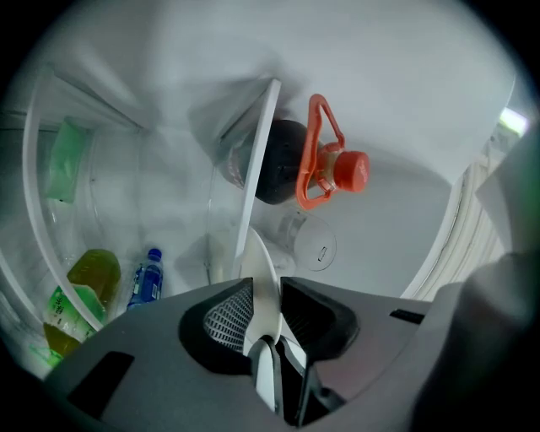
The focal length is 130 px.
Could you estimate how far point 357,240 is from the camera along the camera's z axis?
20.2 cm

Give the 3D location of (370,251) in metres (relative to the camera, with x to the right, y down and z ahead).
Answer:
(0.178, 0.065, 0.180)

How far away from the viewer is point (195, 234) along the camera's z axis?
0.36 m

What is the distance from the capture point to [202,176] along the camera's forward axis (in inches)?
12.49

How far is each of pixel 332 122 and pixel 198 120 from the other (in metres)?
0.24

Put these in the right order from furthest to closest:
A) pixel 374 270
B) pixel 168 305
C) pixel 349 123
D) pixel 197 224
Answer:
pixel 197 224 > pixel 374 270 > pixel 349 123 > pixel 168 305

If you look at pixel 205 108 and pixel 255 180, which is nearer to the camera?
pixel 255 180

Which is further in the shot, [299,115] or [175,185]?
[175,185]

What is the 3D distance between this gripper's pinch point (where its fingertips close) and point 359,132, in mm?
177

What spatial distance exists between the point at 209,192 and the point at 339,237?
0.35 meters

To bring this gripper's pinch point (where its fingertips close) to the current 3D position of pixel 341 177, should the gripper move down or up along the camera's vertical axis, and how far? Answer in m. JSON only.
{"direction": "up", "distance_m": 0.078}

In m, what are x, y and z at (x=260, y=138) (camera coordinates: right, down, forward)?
(-0.005, -0.053, 0.081)

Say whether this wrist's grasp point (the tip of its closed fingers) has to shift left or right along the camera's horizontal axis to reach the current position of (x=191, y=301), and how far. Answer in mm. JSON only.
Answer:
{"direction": "left", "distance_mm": 49}

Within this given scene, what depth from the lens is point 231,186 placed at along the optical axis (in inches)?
14.12

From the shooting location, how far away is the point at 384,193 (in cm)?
16.6

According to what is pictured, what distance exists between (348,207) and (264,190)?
18.3cm

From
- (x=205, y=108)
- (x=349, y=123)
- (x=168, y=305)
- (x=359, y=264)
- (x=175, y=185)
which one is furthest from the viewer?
(x=175, y=185)

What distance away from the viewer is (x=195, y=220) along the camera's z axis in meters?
0.35

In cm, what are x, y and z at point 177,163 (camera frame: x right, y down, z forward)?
(-23.2, -13.1, 27.2)

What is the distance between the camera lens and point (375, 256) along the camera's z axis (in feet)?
0.56

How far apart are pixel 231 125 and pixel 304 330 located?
10.72 inches

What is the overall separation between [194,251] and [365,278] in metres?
0.46

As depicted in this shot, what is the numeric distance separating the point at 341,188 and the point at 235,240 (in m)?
0.10

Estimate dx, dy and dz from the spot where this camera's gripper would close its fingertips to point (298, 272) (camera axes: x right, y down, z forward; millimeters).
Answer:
(71, 99, 197)

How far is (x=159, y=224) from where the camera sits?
0.965 feet

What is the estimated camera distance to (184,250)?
0.35 metres

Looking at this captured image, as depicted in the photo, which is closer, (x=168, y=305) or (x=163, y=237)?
(x=168, y=305)
